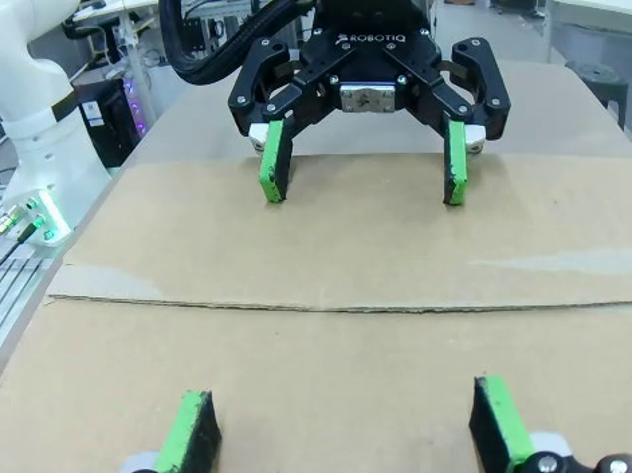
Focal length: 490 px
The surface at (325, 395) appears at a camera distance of 154 mm.
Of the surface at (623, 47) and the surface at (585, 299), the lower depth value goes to the surface at (585, 299).
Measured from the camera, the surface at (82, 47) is 3789 mm away.
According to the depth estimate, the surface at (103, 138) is 1949 mm from the camera.
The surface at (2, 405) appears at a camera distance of 156 mm.
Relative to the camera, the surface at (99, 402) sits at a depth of 157 mm.
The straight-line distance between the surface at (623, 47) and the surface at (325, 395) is 4582 mm.
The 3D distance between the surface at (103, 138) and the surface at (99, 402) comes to 2041 mm.
